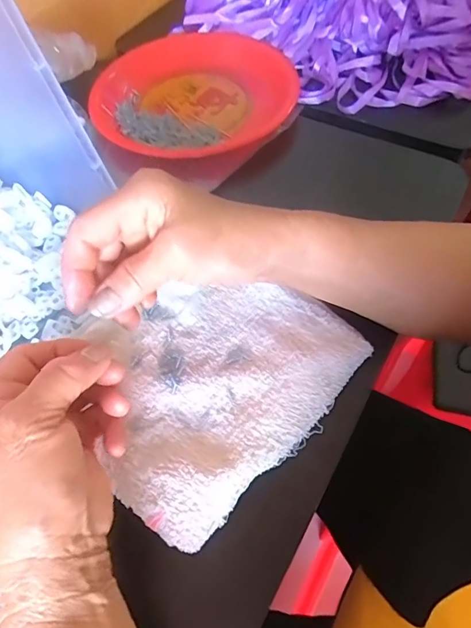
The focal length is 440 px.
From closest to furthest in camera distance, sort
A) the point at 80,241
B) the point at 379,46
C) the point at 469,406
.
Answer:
the point at 80,241 → the point at 379,46 → the point at 469,406

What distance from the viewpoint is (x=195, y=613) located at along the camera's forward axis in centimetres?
27.1

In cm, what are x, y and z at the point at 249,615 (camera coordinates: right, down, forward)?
(0.9, 19.3, 28.2)

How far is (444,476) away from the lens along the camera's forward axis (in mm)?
522

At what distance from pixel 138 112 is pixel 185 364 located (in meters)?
0.338

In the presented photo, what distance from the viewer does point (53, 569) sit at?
0.629 feet

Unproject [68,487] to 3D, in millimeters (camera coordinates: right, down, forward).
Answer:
(-78, 80, 205)

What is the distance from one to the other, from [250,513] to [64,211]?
0.308m

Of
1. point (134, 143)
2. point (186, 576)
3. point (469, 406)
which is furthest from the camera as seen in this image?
point (469, 406)

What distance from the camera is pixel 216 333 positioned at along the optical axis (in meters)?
0.335

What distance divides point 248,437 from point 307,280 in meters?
0.110

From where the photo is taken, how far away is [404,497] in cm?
53.3

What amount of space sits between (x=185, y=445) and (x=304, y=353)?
103 millimetres

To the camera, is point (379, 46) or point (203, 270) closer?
point (203, 270)

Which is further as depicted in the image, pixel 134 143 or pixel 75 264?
pixel 134 143

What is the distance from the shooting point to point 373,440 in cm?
56.0

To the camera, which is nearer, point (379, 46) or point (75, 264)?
point (75, 264)

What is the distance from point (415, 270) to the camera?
28.6cm

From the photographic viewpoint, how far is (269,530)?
32.3 centimetres

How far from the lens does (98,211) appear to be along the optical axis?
0.779 ft

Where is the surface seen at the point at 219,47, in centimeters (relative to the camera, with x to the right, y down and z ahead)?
(-1.9, -32.0, 53.0)

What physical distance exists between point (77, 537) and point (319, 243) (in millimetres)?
204

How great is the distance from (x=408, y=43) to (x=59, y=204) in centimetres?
43.5
